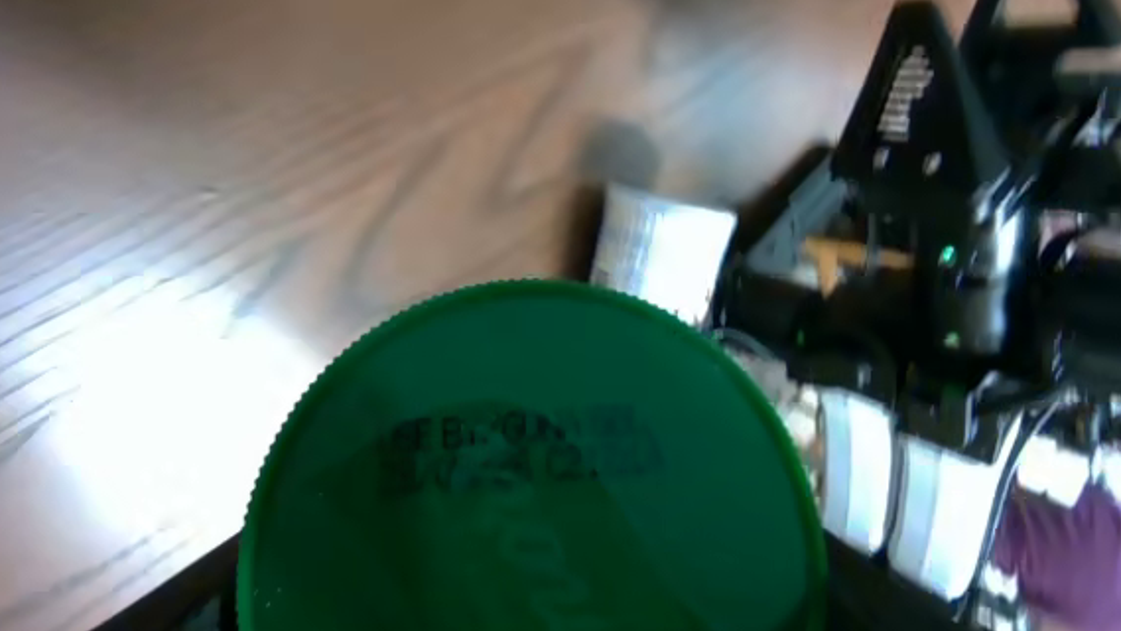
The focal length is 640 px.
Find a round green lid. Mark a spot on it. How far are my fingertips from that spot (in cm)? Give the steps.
Where the fingertips would meet: at (519, 543), depth ≈ 9.5 cm
Round green lid: at (532, 509), depth ≈ 7.2 cm
Forward = object depth − fingertip depth = 7.2 − 9.5 = -2.3 cm
Right of the fingertips ≈ 0.2 cm
Down from the fingertips ≈ -1.2 cm
Distance = √(forward² + right² + down²) = √((-2.3)² + 0.2² + (-1.2)²) = 2.6 cm
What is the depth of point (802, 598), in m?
0.071
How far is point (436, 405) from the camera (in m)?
0.074
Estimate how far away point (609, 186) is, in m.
0.408
